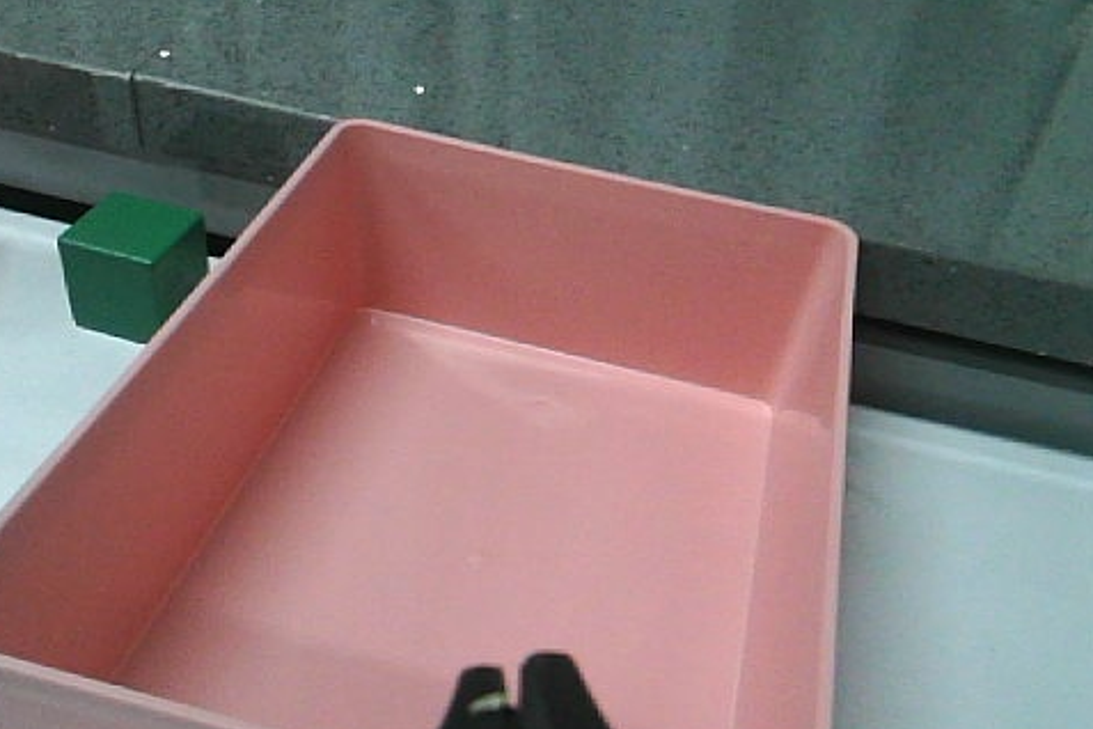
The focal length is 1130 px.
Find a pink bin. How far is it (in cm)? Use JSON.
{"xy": [489, 406], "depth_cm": 53.5}
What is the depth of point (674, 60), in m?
0.635
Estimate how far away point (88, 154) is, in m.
0.585
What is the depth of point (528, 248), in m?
0.539
